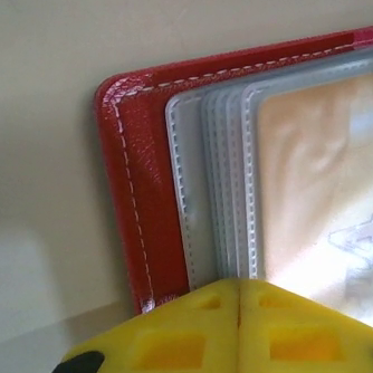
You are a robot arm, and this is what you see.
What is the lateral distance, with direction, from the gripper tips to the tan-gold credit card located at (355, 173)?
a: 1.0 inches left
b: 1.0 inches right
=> b
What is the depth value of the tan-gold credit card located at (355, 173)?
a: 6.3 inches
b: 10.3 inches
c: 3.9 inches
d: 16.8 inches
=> c
